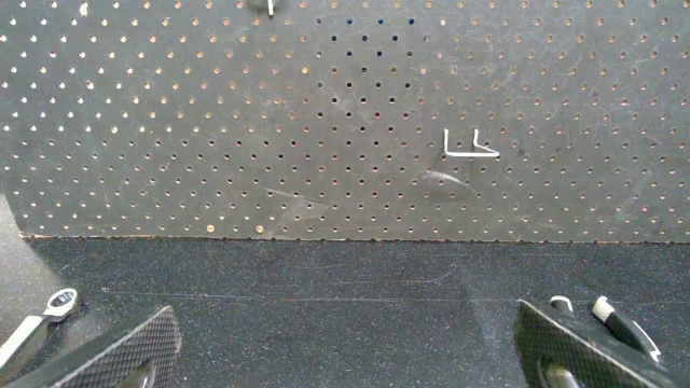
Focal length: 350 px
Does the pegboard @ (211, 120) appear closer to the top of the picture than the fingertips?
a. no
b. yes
b
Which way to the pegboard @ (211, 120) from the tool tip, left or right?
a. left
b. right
a
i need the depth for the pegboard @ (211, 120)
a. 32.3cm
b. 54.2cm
a
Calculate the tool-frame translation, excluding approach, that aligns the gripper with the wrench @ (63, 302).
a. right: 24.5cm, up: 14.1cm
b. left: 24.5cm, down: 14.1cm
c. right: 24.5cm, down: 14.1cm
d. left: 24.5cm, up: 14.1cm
b
